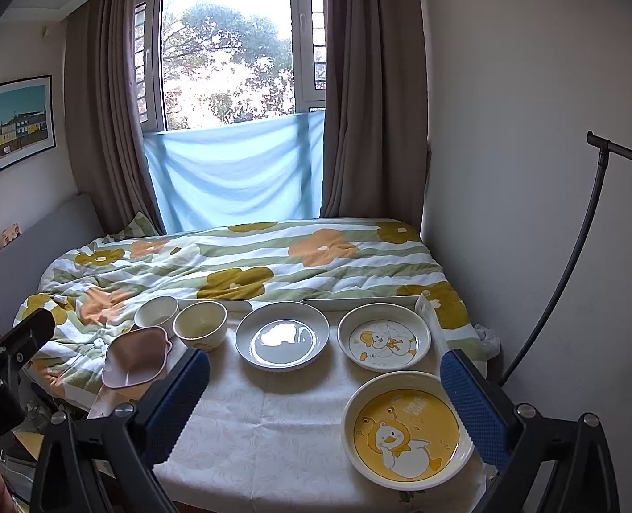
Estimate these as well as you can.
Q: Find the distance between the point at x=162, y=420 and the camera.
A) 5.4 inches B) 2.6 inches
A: B
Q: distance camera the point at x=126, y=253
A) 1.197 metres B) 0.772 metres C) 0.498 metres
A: A
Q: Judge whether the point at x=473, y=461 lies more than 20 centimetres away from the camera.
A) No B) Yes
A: B
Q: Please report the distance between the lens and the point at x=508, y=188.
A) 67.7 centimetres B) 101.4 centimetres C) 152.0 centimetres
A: A
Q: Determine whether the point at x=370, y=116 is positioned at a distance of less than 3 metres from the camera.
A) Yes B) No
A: A
